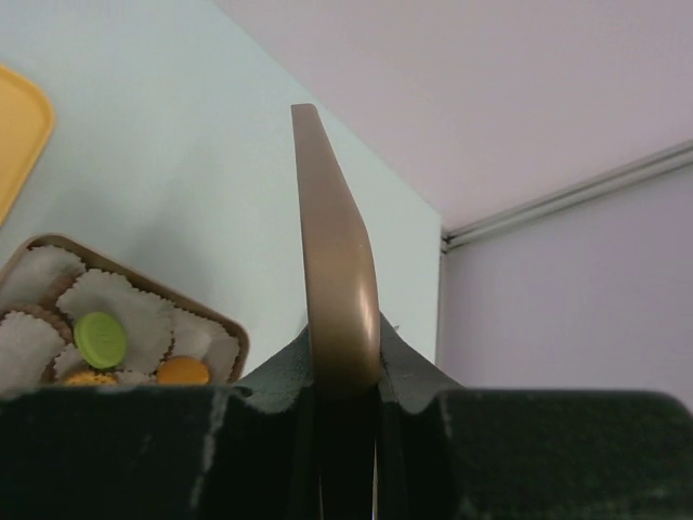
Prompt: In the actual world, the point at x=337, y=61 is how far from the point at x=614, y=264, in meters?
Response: 0.499 meters.

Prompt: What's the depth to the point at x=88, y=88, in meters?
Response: 0.391 meters.

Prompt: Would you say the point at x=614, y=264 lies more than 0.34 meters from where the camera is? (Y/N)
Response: Y.

